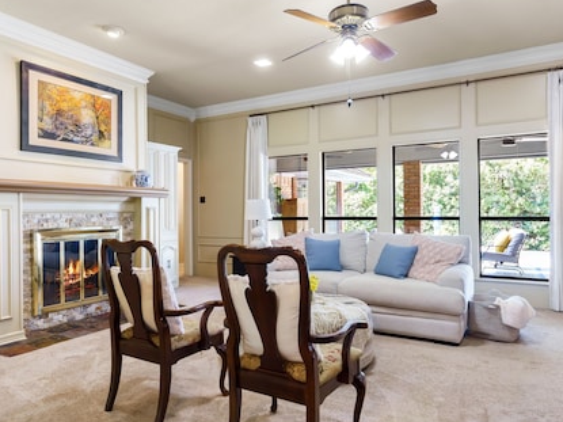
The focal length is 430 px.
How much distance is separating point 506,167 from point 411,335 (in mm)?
2744

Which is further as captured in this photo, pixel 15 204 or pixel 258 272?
pixel 15 204

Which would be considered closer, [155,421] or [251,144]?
[155,421]

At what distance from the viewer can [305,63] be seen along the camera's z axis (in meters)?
5.37

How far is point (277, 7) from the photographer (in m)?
3.88

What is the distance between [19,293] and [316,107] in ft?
14.9

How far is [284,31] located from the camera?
4.40 meters

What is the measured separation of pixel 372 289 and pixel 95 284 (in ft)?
9.94

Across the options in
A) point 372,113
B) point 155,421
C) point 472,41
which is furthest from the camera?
point 372,113

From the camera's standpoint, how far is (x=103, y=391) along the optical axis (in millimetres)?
2744

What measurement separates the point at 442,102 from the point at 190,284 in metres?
4.46

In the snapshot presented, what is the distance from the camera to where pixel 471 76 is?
5394 mm

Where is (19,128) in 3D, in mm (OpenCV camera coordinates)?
(-2534, -800, 4085)

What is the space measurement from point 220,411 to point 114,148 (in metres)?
3.60

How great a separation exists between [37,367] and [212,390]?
1431mm

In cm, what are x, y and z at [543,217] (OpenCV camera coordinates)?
(306, 8, 512)

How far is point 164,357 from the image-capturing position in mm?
2275

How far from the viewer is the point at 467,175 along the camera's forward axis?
18.0 feet

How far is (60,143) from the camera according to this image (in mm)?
4458

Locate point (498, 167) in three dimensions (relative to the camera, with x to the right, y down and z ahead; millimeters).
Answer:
(2681, -539, 5386)

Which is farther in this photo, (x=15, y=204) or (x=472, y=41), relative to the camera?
(x=472, y=41)

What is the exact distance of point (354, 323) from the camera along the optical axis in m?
2.02

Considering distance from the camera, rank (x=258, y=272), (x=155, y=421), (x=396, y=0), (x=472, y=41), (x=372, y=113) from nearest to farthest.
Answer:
1. (x=258, y=272)
2. (x=155, y=421)
3. (x=396, y=0)
4. (x=472, y=41)
5. (x=372, y=113)
